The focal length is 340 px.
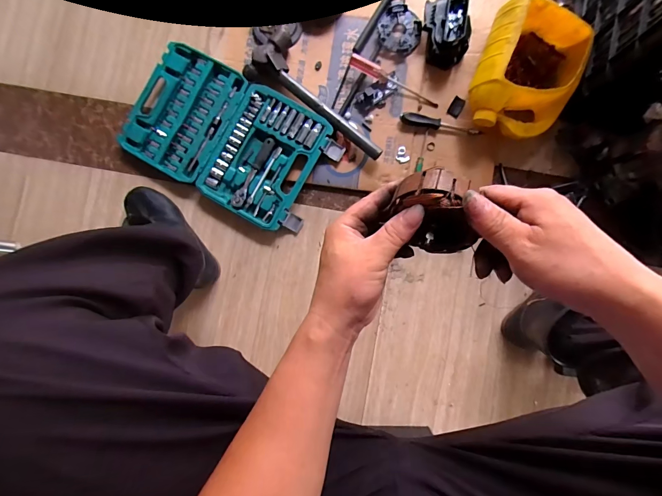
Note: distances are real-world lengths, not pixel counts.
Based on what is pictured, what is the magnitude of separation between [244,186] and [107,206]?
0.318 m

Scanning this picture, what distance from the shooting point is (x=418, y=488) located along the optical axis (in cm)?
32.4

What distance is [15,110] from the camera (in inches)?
31.36

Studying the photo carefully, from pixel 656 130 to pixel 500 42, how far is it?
0.974ft

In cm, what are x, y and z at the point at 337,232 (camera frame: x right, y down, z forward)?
(0.6, -1.3, 29.4)

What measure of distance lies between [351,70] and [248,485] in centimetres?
72.3

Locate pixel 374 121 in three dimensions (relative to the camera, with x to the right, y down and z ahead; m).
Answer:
(0.090, -0.264, 0.698)

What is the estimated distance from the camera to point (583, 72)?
0.609m

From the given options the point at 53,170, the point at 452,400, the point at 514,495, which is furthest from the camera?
the point at 53,170

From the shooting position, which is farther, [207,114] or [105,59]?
[105,59]

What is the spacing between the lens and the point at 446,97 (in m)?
0.690

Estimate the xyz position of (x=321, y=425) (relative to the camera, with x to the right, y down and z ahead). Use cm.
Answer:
(-0.8, 14.7, 27.7)

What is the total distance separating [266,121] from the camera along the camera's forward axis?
0.684 meters

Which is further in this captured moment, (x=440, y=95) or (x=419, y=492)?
(x=440, y=95)

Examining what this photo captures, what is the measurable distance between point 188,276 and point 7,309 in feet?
0.990

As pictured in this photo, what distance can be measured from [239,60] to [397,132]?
0.375 meters

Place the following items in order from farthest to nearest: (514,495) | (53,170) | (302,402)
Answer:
(53,170) → (514,495) → (302,402)

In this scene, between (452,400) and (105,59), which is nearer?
(452,400)

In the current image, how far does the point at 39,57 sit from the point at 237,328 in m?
0.812

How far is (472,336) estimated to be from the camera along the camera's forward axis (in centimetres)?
68.3

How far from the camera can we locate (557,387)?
2.189 feet

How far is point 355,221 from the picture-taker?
29.9 cm

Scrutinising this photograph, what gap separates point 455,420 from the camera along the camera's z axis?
67.1 centimetres
